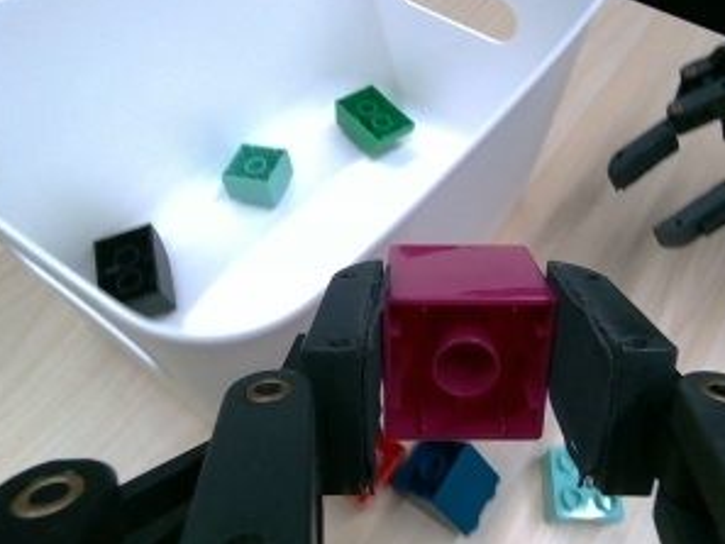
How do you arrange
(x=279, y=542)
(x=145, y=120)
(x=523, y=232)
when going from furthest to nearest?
(x=523, y=232) → (x=145, y=120) → (x=279, y=542)

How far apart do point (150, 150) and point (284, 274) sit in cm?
9.9

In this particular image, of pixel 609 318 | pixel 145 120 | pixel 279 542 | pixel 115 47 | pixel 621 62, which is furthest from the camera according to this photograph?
pixel 621 62

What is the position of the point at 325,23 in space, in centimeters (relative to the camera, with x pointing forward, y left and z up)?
(34.1, 2.2, 15.8)

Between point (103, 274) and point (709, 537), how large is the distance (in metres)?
0.292

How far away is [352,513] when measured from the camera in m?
0.248

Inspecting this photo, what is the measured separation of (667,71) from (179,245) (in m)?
0.415

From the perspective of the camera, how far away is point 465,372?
3.90 inches

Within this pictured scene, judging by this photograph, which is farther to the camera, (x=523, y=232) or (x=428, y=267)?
(x=523, y=232)

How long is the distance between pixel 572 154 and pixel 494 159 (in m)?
0.201

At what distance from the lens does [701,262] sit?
0.320 m

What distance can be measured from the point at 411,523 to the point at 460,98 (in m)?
0.258

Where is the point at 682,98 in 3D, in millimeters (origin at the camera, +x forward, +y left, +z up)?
(258, -166, 90)

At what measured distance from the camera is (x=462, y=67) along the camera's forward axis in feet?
1.084

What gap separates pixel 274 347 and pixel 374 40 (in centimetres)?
27.9

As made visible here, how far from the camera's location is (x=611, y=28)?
0.466 meters

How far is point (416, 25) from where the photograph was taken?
0.333 meters

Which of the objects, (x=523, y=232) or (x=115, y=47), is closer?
(x=115, y=47)

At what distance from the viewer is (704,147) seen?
0.379 m

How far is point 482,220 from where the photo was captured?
26.1cm

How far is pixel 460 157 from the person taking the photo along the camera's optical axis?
16.8 centimetres

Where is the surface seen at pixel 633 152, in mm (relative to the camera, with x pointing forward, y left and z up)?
(268, -144, 64)

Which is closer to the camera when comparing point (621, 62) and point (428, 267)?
point (428, 267)
